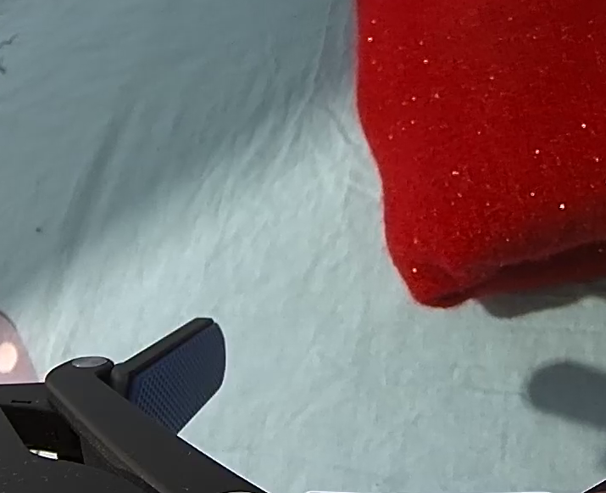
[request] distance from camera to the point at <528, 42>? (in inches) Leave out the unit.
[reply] 8.1
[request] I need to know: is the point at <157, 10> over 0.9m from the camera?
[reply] Nope.
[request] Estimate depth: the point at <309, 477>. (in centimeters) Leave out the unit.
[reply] 22.7
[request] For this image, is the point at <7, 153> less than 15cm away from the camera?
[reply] Nope.
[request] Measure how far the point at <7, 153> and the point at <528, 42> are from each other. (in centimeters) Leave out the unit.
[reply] 29.7
